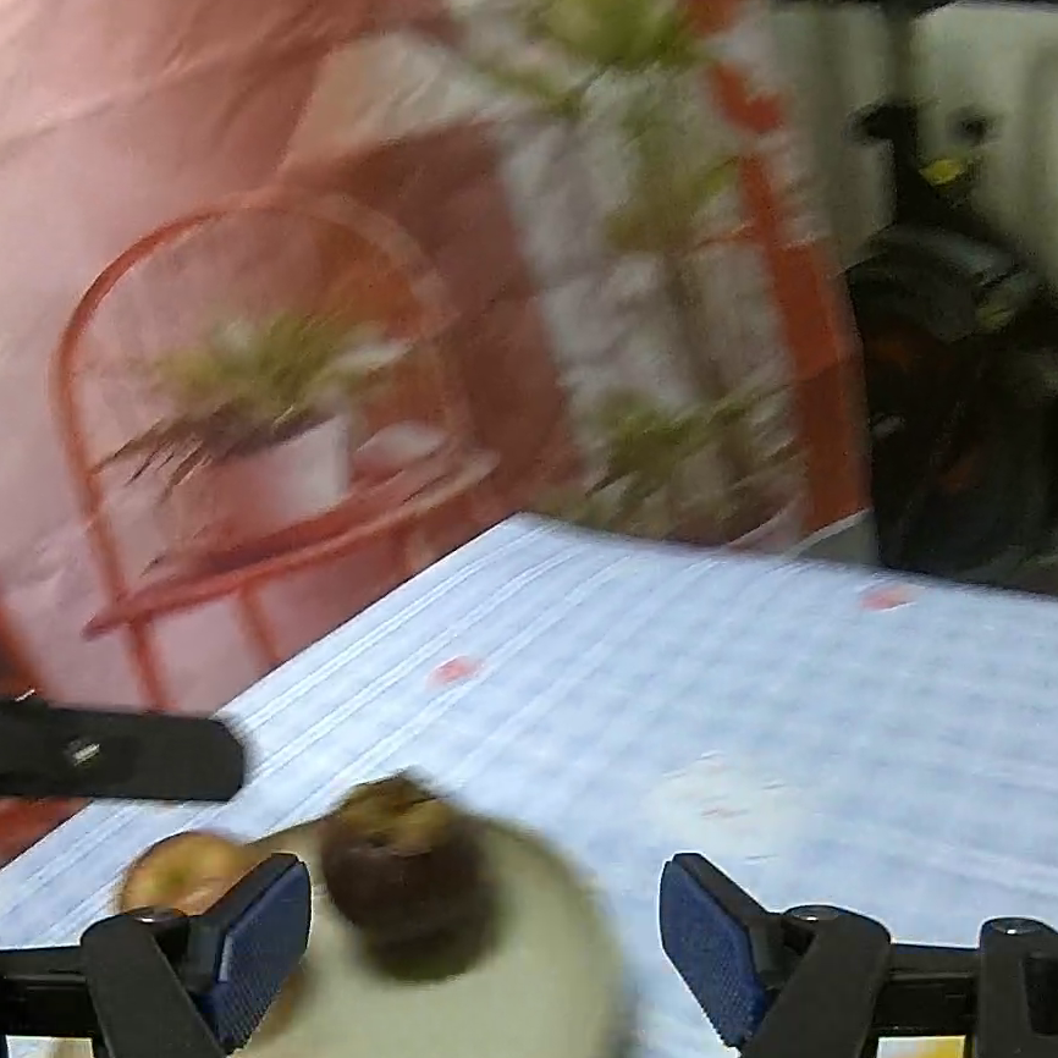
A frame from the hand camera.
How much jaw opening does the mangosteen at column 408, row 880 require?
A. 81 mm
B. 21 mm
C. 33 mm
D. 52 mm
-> D
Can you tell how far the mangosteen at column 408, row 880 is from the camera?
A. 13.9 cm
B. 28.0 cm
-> B
